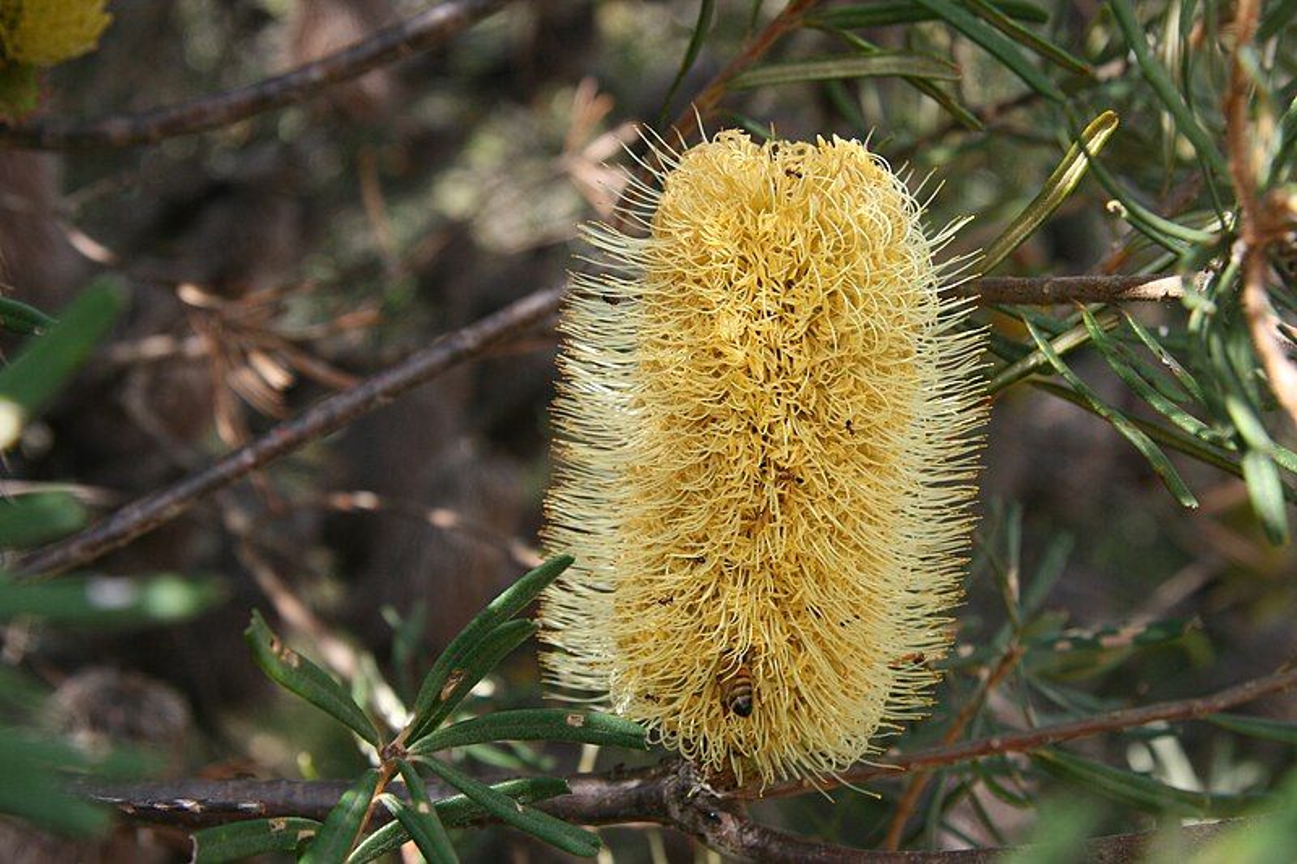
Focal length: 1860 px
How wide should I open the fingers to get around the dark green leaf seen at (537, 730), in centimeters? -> 0.4
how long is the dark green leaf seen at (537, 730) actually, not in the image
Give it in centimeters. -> 3.0
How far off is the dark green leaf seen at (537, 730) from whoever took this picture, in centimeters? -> 24.1
